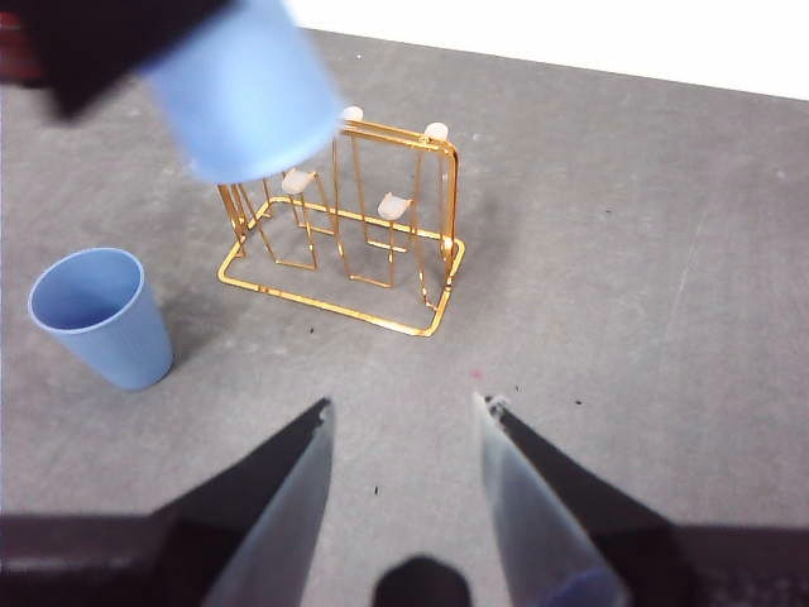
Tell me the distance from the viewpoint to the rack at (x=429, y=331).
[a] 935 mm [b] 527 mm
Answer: b
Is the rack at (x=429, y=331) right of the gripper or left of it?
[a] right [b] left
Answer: a
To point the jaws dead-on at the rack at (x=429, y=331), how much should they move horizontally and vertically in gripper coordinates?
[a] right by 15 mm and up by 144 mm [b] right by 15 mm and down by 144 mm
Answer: b
